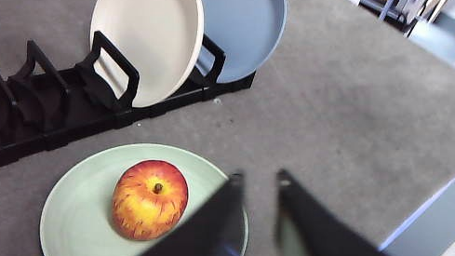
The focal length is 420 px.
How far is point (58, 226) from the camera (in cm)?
40.3
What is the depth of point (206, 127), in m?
0.587
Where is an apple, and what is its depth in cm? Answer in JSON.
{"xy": [149, 202], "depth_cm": 39.0}
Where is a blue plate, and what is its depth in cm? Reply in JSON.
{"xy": [245, 5], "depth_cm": 65.5}
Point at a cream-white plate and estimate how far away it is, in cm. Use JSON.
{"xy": [147, 11], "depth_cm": 57.0}
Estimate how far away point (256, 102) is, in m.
0.661
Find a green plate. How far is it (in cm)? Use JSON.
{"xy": [79, 236], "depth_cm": 40.9}
